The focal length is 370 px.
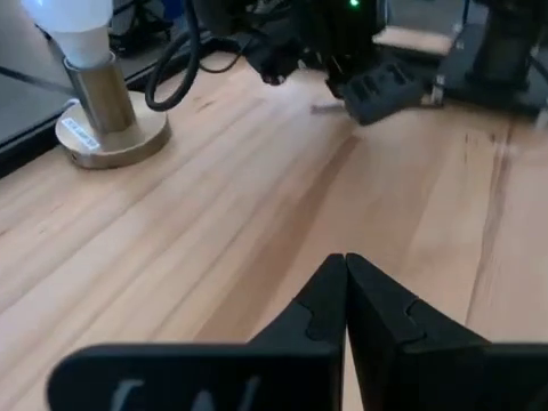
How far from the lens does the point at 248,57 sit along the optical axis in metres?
0.284

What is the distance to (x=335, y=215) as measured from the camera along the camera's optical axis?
0.919 ft

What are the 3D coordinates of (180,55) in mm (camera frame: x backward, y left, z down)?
(-486, 117, -191)

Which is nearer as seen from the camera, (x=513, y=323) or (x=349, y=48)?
(x=513, y=323)

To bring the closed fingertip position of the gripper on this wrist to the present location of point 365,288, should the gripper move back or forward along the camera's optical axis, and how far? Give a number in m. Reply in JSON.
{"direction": "back", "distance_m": 0.027}

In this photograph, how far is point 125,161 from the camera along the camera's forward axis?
13.50 inches

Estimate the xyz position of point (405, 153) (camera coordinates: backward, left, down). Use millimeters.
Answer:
(-327, -121, -47)

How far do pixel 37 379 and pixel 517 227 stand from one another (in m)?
0.319

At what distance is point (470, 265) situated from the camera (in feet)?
0.772

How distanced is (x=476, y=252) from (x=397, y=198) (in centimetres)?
7.3

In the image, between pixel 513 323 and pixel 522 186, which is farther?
pixel 522 186

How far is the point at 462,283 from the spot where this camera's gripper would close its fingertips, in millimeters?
158

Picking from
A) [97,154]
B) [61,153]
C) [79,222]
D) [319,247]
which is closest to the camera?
[319,247]

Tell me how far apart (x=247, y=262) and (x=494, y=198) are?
201 millimetres

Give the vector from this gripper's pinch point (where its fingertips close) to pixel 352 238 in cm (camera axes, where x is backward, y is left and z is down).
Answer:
(-15.5, -3.5, 0.3)

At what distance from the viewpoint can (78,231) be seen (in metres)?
0.291

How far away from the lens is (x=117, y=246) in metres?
0.276

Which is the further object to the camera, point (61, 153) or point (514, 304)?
point (61, 153)

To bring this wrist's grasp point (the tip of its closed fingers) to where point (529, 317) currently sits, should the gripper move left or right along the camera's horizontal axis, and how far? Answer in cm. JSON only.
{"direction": "right", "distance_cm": 13.1}

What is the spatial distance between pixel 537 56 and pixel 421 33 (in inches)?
7.27

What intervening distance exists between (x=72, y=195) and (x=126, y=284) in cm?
11.6

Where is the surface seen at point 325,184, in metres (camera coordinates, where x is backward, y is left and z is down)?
(-0.306, -0.044, -0.018)

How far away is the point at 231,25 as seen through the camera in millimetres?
267

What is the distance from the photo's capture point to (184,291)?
0.797ft

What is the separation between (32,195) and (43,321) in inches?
5.22

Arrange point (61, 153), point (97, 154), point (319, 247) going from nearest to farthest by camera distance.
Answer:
1. point (319, 247)
2. point (97, 154)
3. point (61, 153)

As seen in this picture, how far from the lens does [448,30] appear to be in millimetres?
512
